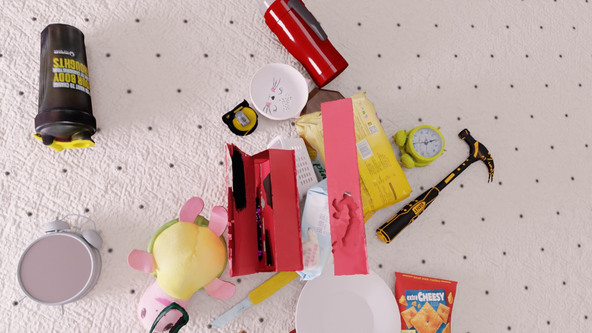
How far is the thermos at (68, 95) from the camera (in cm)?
75.3
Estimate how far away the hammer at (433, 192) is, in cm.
87.8
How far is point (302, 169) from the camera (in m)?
0.785
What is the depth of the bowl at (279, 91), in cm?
84.3
